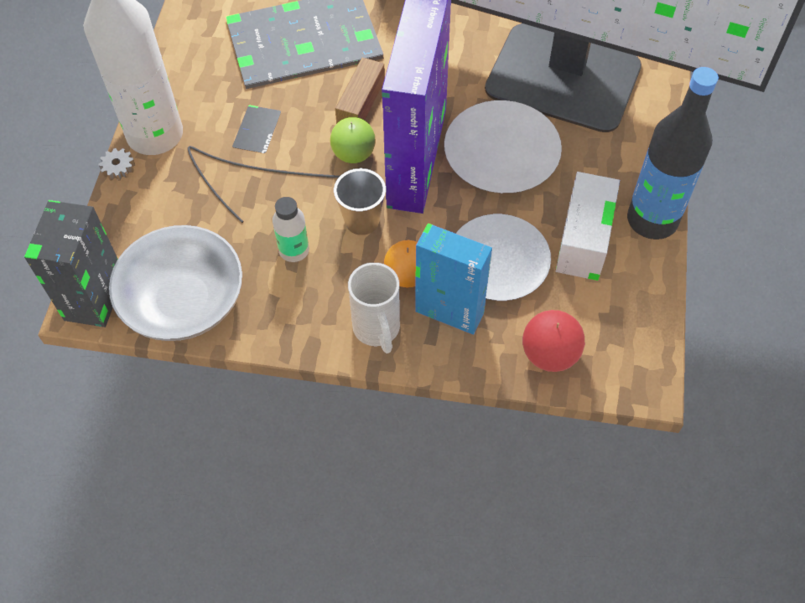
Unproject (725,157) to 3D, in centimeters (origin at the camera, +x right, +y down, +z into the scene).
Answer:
(83.9, -37.3, 261.8)

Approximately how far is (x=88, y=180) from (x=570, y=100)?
4.851 ft

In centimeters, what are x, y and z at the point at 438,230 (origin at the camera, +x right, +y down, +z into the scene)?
(4.6, -8.9, 126.5)

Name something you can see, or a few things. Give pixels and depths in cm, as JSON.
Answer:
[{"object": "gear", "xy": [118, 169], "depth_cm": 151.1}, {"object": "book", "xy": [302, 39], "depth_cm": 164.4}]

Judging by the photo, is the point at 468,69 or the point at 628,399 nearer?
the point at 628,399

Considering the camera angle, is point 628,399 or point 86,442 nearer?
point 628,399

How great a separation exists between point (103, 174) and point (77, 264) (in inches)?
11.35

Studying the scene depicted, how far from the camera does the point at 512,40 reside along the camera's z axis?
5.379 ft

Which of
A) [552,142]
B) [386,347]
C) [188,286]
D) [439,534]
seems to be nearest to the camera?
[386,347]

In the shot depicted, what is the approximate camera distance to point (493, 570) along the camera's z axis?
209.3cm

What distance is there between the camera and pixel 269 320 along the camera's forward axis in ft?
4.585

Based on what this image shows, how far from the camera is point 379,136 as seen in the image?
1.557m

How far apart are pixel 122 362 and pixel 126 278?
3.237 ft

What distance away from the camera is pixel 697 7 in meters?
1.393

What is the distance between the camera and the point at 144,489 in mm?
2185

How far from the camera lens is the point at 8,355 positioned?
2348 millimetres

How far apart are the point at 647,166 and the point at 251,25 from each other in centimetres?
70.8

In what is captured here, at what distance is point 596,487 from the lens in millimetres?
2181
